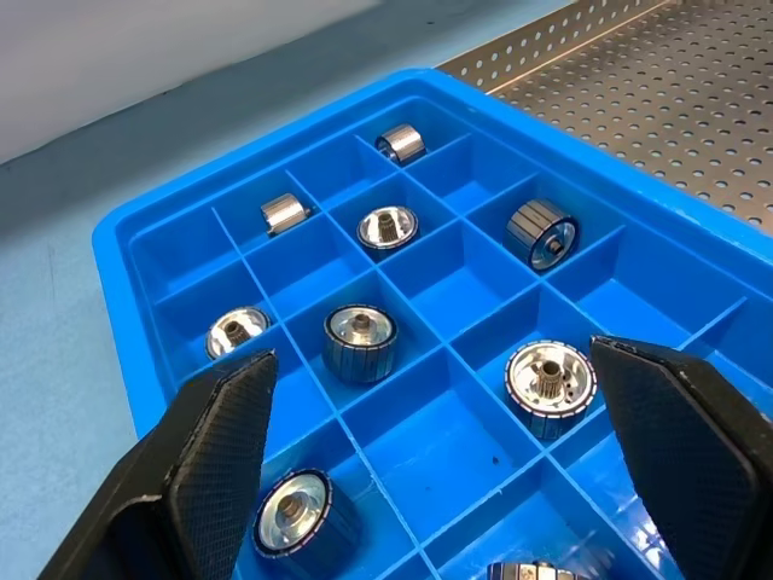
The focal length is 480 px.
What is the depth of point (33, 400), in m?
0.271
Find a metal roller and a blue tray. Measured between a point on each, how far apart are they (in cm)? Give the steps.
Metal roller: pixel (360, 332), depth: about 22.1 cm
Blue tray: pixel (457, 492), depth: about 19.2 cm
Difference in the image plane: about 7.4 cm
Depth difference = 22.1 - 19.2 = 2.9 cm
Straight-line distance = sqrt(difference in the image plane^2 + depth difference^2) = sqrt(7.4^2 + 2.9^2) = 7.9 cm
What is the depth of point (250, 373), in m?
0.089
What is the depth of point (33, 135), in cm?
47.1
